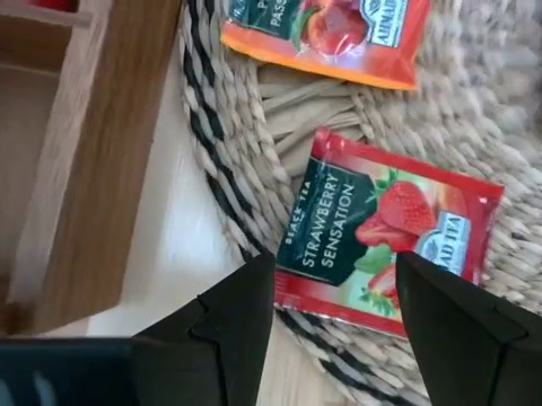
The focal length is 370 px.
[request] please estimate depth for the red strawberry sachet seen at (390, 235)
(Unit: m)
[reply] 0.13 m.
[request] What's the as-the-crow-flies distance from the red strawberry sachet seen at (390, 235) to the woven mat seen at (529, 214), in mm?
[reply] 59 mm.
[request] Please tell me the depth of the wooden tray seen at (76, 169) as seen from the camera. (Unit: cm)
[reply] 11 cm.
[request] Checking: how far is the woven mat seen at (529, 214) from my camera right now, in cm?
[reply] 14 cm.
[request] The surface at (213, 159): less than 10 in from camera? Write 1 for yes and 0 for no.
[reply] 1
